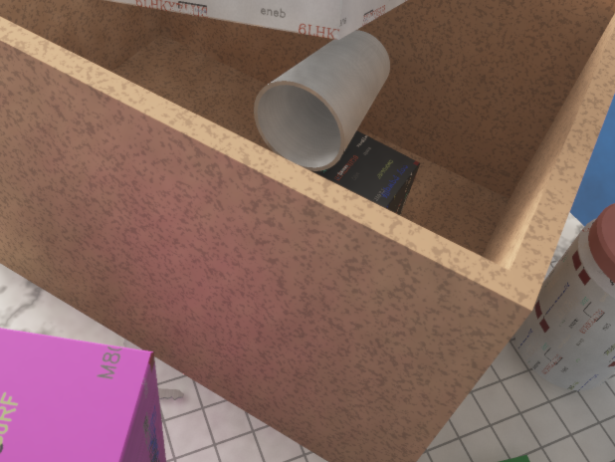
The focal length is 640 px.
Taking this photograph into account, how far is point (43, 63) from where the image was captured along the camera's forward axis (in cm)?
27.2

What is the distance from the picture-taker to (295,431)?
15.67 inches

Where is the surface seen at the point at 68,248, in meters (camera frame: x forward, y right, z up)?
(0.385, -0.143, -0.010)

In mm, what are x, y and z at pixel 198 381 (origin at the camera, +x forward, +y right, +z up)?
(423, -72, -99)

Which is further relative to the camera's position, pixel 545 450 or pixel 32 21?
pixel 32 21

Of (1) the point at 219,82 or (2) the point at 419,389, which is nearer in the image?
(2) the point at 419,389

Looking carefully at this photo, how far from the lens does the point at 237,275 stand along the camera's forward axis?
1.010 feet

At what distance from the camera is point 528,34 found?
459 mm

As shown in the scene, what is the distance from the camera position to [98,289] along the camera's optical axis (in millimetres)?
404

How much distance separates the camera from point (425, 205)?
21.55 inches

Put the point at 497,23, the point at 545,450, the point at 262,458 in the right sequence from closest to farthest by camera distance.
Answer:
the point at 262,458
the point at 545,450
the point at 497,23

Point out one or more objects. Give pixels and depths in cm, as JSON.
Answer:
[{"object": "cup", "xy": [337, 85], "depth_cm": 42.4}]

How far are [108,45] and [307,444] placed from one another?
15.45 inches

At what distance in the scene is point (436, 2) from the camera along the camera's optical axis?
47.8 cm

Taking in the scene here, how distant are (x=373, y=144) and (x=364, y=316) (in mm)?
236

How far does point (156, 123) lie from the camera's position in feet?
0.85

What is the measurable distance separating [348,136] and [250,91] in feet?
0.69

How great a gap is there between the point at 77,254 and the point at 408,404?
21.3 cm
